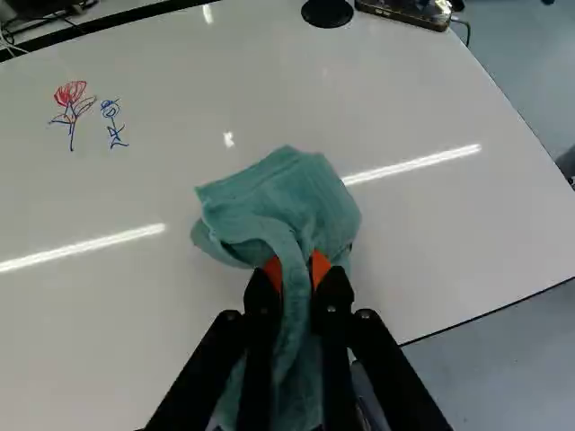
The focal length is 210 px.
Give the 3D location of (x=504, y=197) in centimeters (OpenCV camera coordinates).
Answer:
(25.5, -3.1, 25.7)

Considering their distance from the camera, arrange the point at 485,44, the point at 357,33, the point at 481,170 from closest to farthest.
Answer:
the point at 481,170, the point at 357,33, the point at 485,44

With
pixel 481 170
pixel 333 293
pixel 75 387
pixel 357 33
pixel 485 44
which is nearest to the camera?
pixel 333 293

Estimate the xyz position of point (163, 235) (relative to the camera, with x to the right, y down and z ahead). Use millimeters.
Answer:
(-153, 14, 248)

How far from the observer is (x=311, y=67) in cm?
32.8

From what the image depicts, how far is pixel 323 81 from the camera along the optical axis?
1.046 ft

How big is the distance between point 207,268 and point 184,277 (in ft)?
0.086

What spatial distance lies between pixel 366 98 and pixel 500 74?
5.770 ft

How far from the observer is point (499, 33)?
143.9 cm

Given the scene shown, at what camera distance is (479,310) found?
0.717 ft

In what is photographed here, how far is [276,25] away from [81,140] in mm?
352

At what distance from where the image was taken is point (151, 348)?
21.1 centimetres

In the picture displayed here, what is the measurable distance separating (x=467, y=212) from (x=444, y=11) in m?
0.365

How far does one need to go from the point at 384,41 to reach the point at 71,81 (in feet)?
1.660

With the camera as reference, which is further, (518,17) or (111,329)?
(518,17)

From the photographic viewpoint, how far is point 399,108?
0.301m

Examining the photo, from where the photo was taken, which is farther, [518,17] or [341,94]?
[518,17]

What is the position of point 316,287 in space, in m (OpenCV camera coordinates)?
(0.013, 0.038, 0.126)

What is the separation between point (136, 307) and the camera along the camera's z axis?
224 millimetres

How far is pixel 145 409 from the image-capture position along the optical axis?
0.641 feet

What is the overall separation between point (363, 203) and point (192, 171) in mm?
217

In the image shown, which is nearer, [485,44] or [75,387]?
[75,387]

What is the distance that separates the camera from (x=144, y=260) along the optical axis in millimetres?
239
